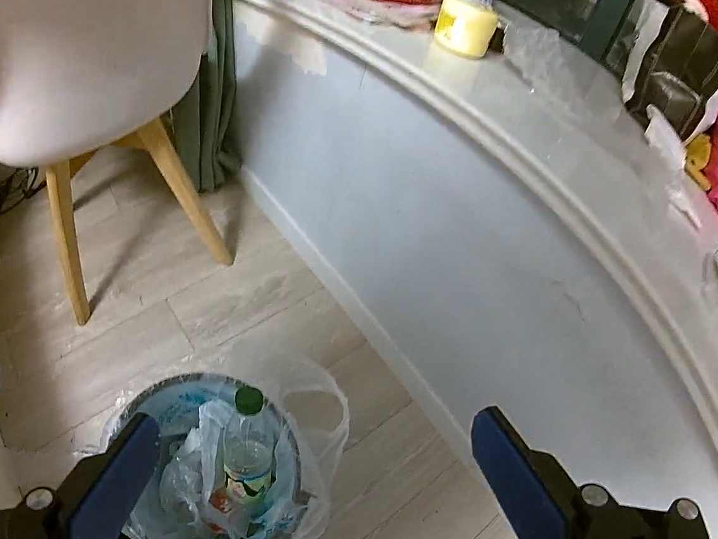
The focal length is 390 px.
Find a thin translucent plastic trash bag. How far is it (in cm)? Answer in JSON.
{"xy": [183, 518], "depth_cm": 42.5}
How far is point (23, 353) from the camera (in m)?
0.74
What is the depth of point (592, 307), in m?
0.35
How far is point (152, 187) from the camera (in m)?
1.02
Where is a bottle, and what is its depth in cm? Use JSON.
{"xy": [249, 447], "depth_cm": 46.2}
